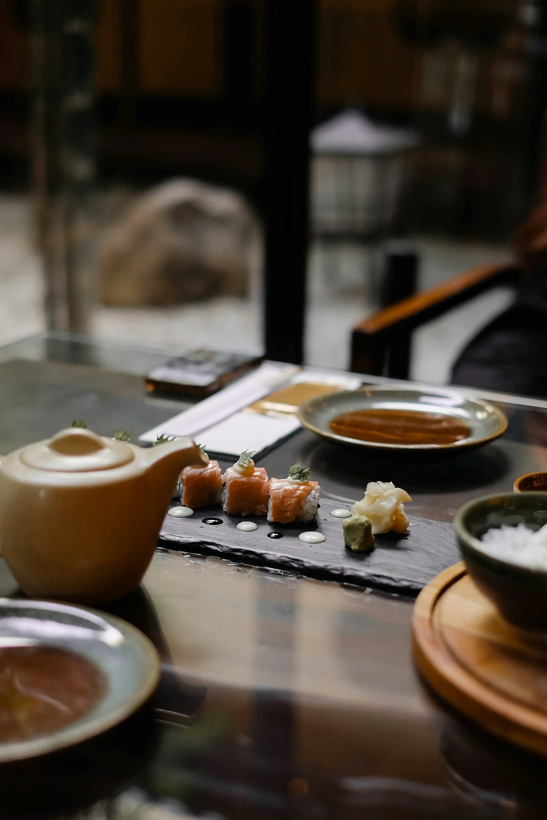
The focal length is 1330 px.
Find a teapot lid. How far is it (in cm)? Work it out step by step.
Location: (77, 452)
Edge pixels: (21, 453), (132, 451)
Size in pixels = √((132 − 21)² + (453 − 451)²) = 111 px
Actual size ≈ 7.8 cm
Depth = focal length × actual size ÷ size in pixels = 1330 × 7.8 ÷ 111 = 93.5 cm
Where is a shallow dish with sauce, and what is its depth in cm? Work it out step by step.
Location: (404, 420)
Edge pixels: (298, 415), (505, 425)
Size in pixels = √((505 − 298)² + (425 − 415)²) = 207 px
Actual size ≈ 19.6 cm
Depth = focal length × actual size ÷ size in pixels = 1330 × 19.6 ÷ 207 = 125.9 cm
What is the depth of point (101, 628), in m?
0.882
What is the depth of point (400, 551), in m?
1.032
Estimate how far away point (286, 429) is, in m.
1.262
